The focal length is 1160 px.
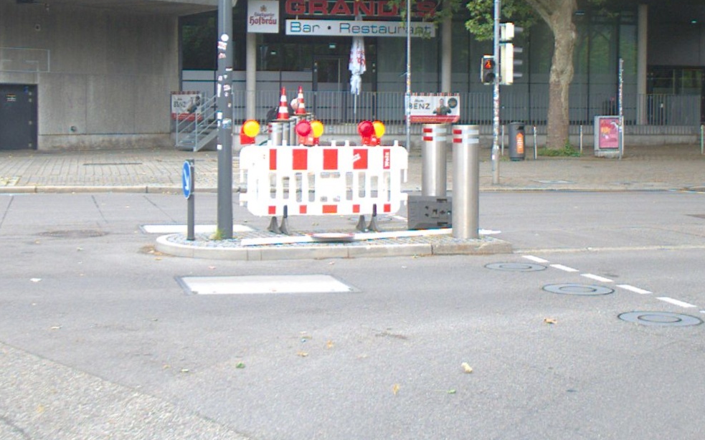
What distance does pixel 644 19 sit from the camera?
45.5 metres

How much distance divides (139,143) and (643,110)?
19.7 meters

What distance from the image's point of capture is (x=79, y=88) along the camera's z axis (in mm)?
39514

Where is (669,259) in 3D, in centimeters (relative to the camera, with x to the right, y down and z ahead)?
(354, 41, 1316)

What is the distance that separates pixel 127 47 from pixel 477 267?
30.6 m

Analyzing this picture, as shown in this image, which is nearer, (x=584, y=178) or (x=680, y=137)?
(x=584, y=178)

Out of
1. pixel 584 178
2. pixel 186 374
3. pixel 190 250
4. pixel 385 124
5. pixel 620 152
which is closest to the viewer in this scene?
pixel 186 374

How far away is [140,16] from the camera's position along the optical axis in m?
41.3

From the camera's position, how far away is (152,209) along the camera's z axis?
64.0 ft

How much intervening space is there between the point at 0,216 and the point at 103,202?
3541 mm

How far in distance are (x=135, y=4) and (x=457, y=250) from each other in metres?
26.9

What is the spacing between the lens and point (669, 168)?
31.0m

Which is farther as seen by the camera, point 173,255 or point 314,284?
point 173,255

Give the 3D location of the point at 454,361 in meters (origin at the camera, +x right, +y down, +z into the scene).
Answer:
(0.67, 0.89, 7.77)

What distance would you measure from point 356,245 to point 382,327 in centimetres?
426

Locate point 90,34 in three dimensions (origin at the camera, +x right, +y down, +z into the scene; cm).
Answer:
(-914, -613, 3969)

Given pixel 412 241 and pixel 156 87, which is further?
pixel 156 87

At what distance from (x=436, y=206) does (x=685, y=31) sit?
4448 cm

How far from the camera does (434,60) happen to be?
4543 centimetres

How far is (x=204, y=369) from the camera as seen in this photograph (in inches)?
287

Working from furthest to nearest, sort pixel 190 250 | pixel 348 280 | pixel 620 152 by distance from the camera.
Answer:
pixel 620 152, pixel 190 250, pixel 348 280

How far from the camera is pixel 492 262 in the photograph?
1283 cm

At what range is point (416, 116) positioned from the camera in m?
40.7
